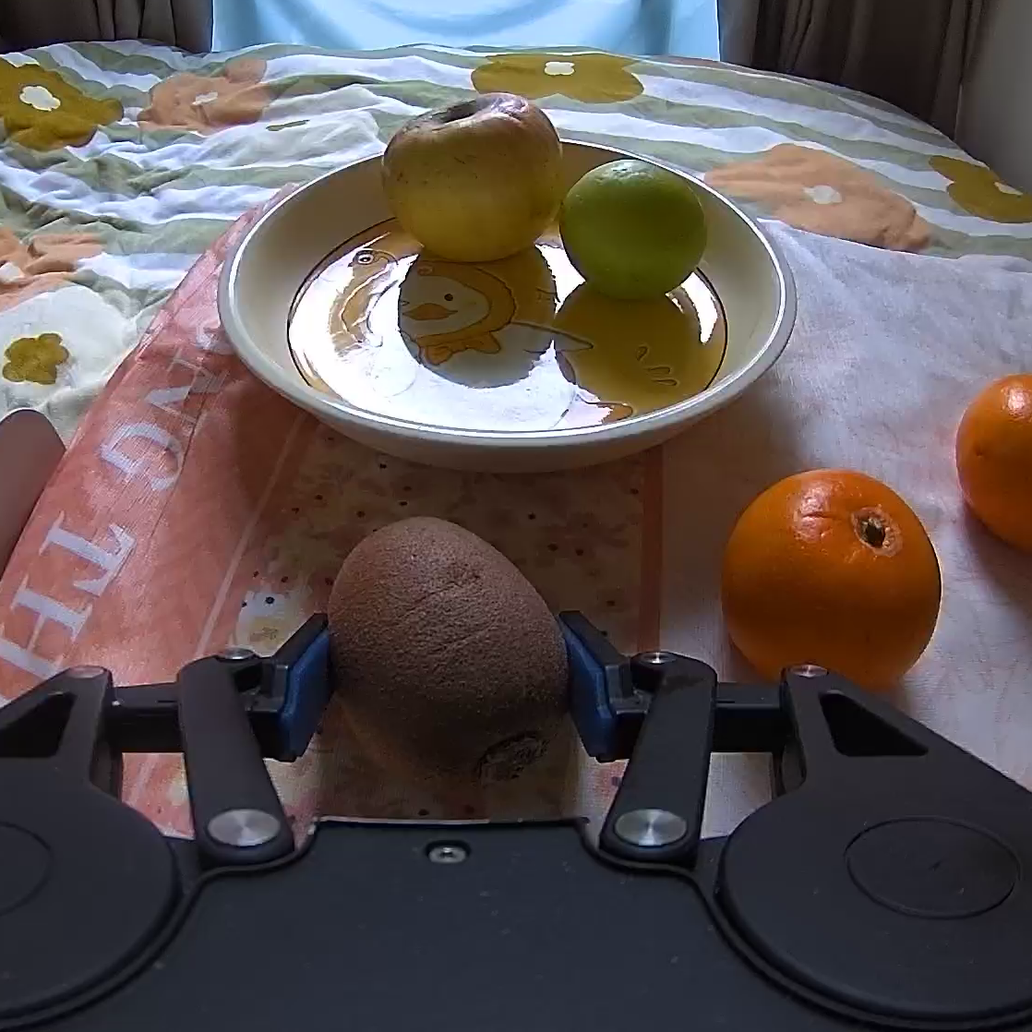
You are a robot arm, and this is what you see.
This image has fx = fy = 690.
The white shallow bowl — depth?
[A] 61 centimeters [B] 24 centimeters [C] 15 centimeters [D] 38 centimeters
B
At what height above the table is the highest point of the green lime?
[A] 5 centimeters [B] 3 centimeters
A
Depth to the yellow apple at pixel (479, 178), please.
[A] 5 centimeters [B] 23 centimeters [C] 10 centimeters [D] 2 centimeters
B
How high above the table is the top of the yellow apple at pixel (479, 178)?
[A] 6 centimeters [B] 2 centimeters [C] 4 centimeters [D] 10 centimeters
A
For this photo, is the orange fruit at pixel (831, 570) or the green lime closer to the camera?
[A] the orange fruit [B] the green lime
A
